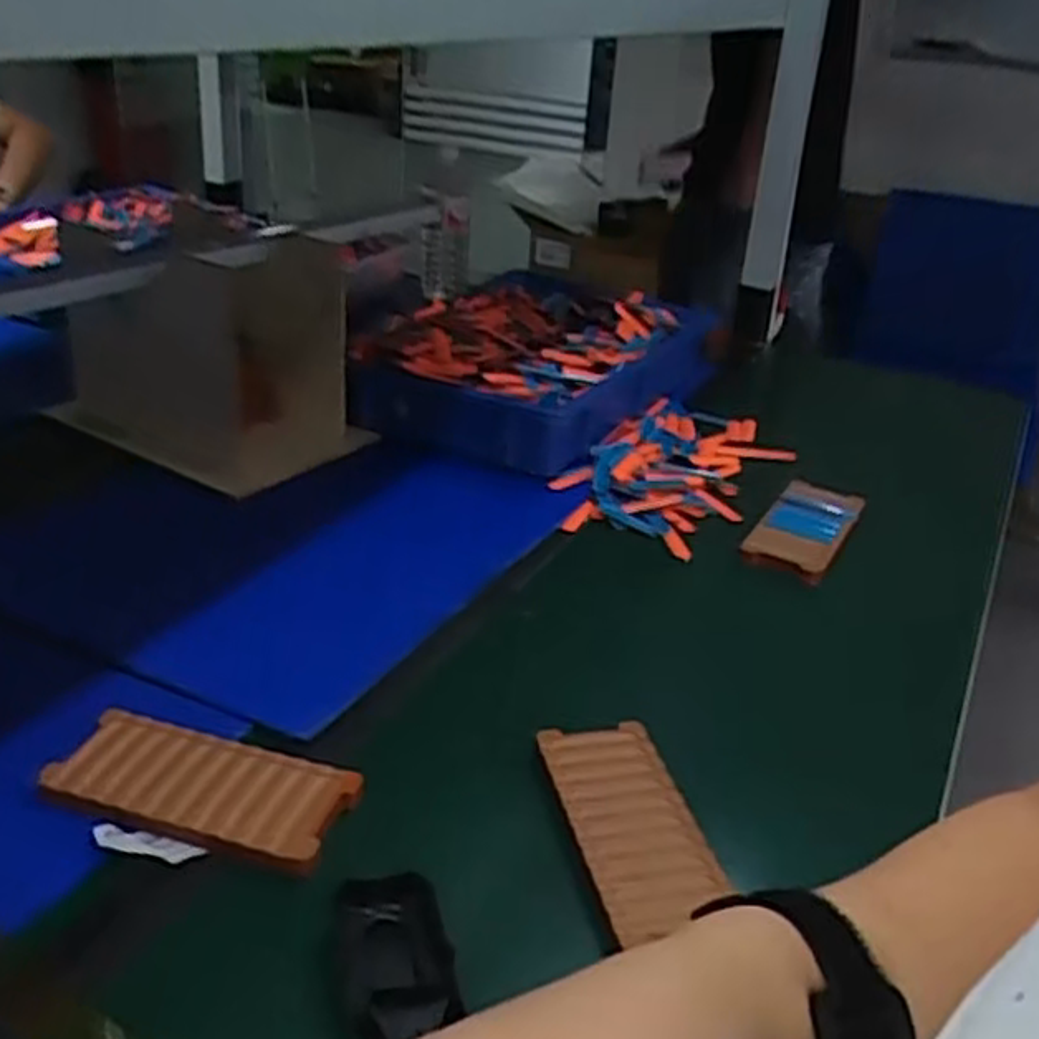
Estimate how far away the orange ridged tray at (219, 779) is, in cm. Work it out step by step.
Edges: (48, 763), (324, 835)
Real span ≈ 16.7 cm
Span in pixels = √((324 - 48)² + (835 - 763)²) = 285 px
Focal length ≈ 1060 px
Distance = focal length × real span / span in pixels = 1060 × 16.7 / 285 = 62.1 cm
